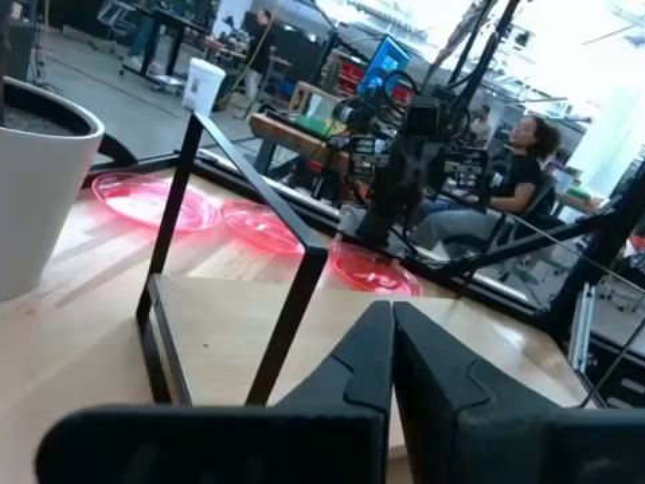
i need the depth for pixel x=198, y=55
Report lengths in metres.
Pixel x=198, y=55 appears at a camera distance of 5.462 m.
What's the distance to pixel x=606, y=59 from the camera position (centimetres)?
The camera is separated from pixel x=606, y=59 by 444.5 cm.
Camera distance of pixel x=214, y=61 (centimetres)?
Pixel x=214, y=61 lies at roughly 542.2 cm from the camera.
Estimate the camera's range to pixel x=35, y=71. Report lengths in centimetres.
The z-distance from the camera to pixel x=35, y=71 is 403.7 cm.
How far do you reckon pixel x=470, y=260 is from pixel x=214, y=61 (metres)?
Pixel x=470, y=260 and pixel x=214, y=61 sit about 5.418 m from each other.
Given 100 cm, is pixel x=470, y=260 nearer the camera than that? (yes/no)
yes
